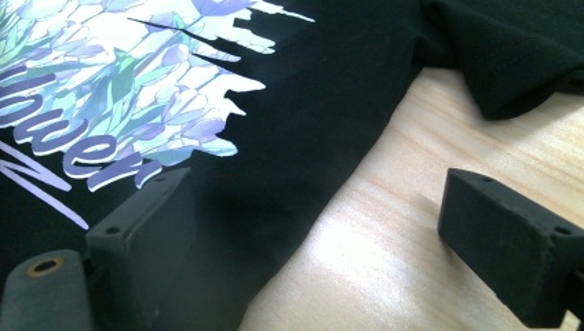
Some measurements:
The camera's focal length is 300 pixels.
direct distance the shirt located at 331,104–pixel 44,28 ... 5.9 in
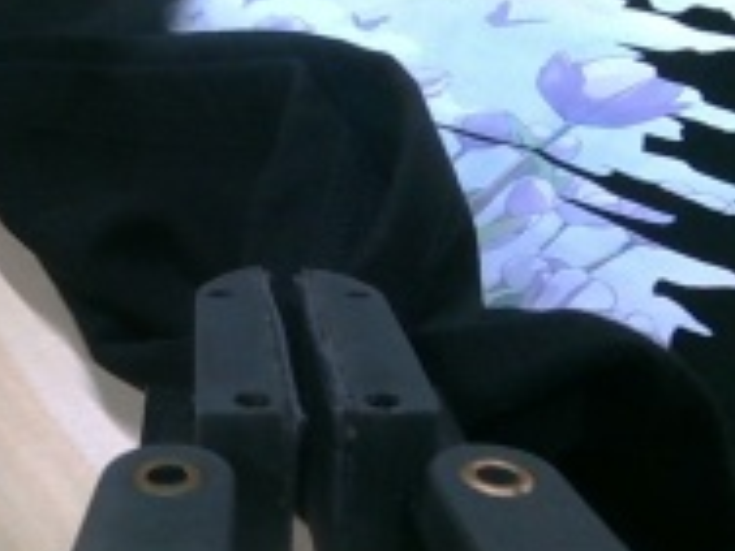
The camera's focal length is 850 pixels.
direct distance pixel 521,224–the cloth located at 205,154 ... 3.0 in
